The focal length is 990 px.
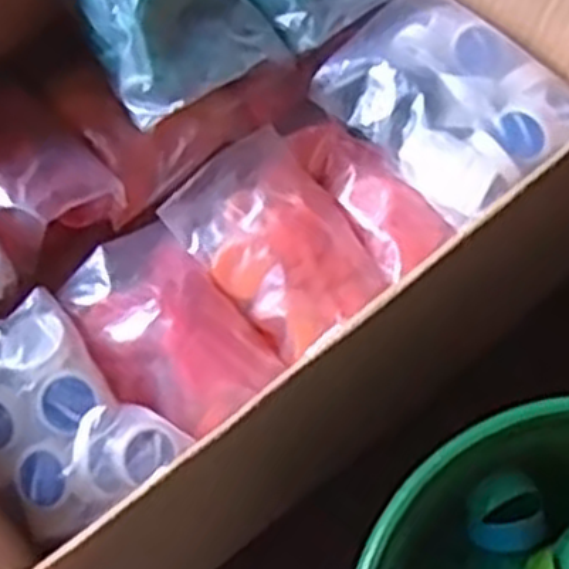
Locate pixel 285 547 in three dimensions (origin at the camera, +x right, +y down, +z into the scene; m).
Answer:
(-0.001, 0.121, 0.477)

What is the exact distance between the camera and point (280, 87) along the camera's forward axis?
0.528 meters

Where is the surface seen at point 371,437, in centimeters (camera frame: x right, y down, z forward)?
(3.9, 7.0, 47.9)

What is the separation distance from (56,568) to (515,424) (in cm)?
18.4

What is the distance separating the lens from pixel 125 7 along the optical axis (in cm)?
46.8

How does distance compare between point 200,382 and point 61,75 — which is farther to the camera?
point 61,75

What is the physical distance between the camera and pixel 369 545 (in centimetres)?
39.1

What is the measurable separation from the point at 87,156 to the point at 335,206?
0.128 m

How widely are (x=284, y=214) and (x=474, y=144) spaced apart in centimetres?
9.5

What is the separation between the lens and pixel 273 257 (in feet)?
1.551

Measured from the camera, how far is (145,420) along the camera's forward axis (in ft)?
1.439

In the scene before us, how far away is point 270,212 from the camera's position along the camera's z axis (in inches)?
18.89

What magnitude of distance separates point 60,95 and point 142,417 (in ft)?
0.596

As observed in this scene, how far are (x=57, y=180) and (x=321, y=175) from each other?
5.33 inches

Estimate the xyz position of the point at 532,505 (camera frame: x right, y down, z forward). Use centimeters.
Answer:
(10.0, 8.9, 43.1)

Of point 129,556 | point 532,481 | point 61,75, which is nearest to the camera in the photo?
point 129,556

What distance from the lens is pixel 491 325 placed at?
1.616 feet

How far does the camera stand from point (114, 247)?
1.571ft

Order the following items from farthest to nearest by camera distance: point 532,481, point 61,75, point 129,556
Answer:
point 61,75 → point 532,481 → point 129,556

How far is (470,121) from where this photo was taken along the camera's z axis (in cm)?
47.3

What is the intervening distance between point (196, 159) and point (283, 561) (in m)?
0.197
